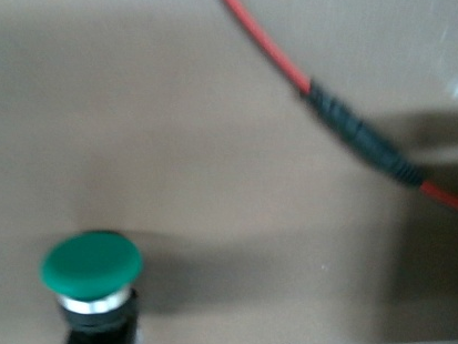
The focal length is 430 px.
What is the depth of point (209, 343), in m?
0.213
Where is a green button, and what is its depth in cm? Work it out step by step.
Position in the image: (90, 266)
Opposite edges: (42, 266), (141, 266)
Size in the image = 141 − 42 = 99 px
True size ≈ 3.9 cm
Distance from the camera = focal length × true size ÷ size in the image = 430 × 3.9 ÷ 99 = 16.9 cm
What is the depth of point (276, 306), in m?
0.202
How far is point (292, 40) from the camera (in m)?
0.151
